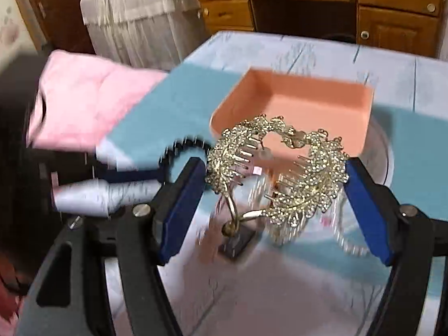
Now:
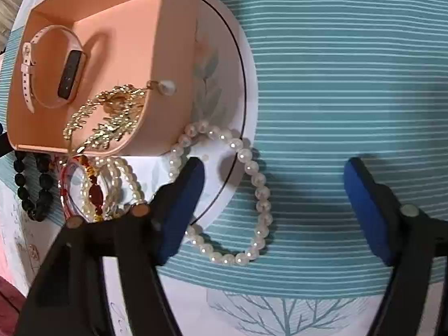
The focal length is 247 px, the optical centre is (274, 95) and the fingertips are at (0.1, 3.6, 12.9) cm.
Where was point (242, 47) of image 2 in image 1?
[389, 154]
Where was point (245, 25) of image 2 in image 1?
[392, 143]
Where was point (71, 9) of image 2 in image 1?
[278, 85]
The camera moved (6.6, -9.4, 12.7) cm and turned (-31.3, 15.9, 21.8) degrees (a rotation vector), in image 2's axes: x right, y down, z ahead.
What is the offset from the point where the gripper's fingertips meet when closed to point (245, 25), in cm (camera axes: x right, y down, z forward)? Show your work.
Same point in image 1: (392, 143)
Lens distortion: too large to triangulate
Estimated depth ≈ 15.2 cm
Right of the camera = (x - centre x) × depth / focal length = (245 - 274) × 15.2 / 247 = -1.8 cm
Down from the camera = (y - centre y) × depth / focal length = (25 - 95) × 15.2 / 247 = -4.3 cm
From the fingertips = (right, down, depth) - fingertips = (-1.8, -4.3, 15.2) - (0.1, 3.6, 12.9) = (-1.9, -7.9, 2.3) cm
Would the fingertips close on that exact spot? no
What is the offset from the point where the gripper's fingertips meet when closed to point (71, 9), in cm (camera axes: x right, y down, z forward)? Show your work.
Same point in image 1: (278, 85)
Lens distortion: too large to triangulate
Estimated depth ≈ 15.7 cm
Right of the camera ≈ -18.5 cm
Down from the camera ≈ -7.9 cm
From the fingertips = (right, down, depth) - fingertips = (-18.5, -7.9, 15.7) - (0.1, 3.6, 12.9) = (-18.6, -11.5, 2.8) cm
Would the fingertips close on that exact spot? no
